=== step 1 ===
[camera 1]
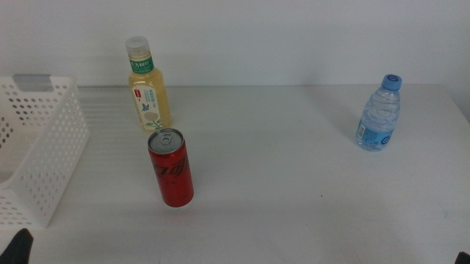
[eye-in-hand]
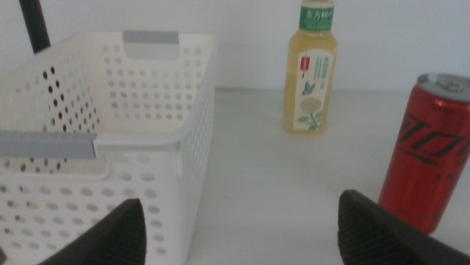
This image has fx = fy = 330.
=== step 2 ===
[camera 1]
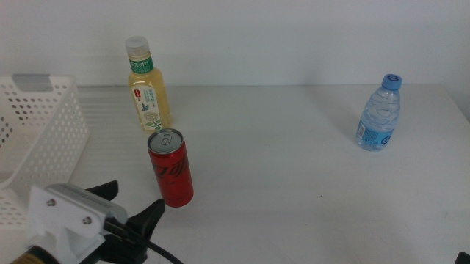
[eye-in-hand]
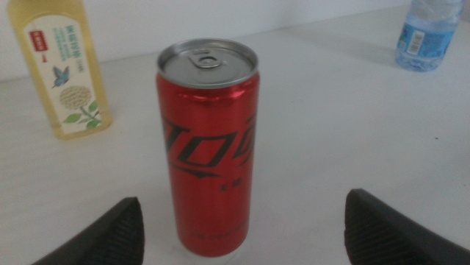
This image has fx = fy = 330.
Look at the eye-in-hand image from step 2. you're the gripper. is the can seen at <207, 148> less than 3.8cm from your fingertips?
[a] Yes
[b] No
b
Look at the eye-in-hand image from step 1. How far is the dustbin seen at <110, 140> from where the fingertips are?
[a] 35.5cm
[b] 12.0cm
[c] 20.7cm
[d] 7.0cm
b
